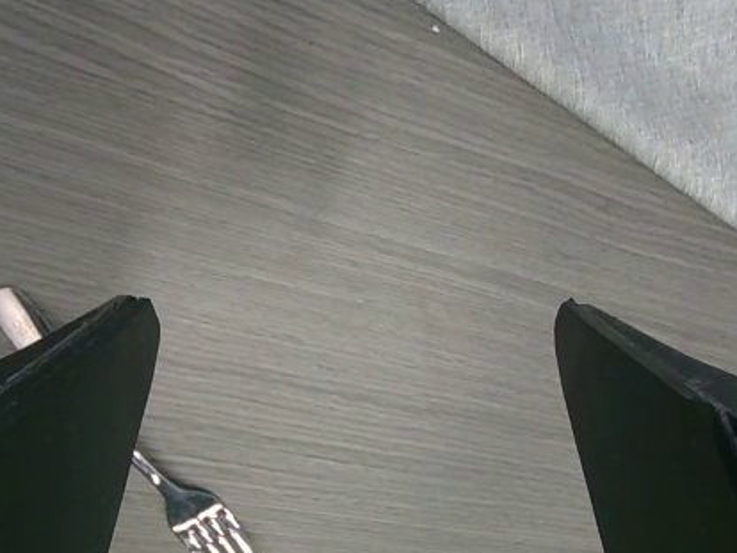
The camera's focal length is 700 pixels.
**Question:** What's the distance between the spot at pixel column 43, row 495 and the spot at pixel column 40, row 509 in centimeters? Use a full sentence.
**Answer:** The 3D distance between the spot at pixel column 43, row 495 and the spot at pixel column 40, row 509 comes to 0.2 cm.

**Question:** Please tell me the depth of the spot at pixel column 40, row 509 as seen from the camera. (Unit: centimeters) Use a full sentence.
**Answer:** The spot at pixel column 40, row 509 lies at roughly 9.8 cm from the camera.

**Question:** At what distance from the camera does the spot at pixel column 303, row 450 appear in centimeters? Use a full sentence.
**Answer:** Looking through the camera, the spot at pixel column 303, row 450 is about 30.7 cm away.

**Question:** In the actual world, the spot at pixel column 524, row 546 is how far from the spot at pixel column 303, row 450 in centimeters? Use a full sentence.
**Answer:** The spot at pixel column 524, row 546 and the spot at pixel column 303, row 450 are 13.4 cm apart.

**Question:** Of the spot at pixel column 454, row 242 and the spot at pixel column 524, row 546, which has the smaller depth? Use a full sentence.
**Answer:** Between the spot at pixel column 454, row 242 and the spot at pixel column 524, row 546, the one more in the foreground is the spot at pixel column 454, row 242.

